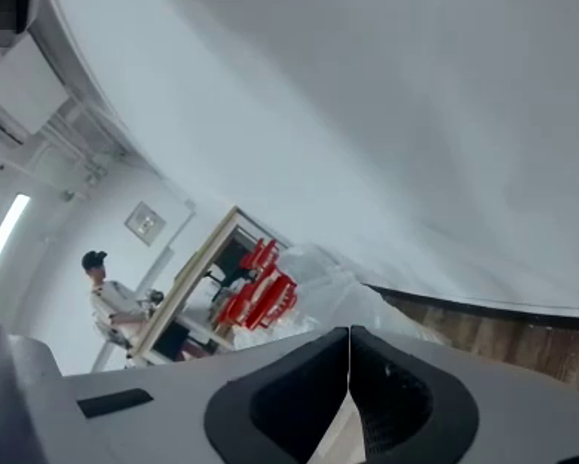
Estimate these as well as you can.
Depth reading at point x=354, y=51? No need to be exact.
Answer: 172mm
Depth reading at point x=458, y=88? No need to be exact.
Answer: 131mm
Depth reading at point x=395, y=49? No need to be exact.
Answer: 144mm
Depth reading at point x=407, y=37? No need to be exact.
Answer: 128mm
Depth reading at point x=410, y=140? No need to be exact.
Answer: 216mm
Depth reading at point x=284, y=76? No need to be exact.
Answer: 267mm
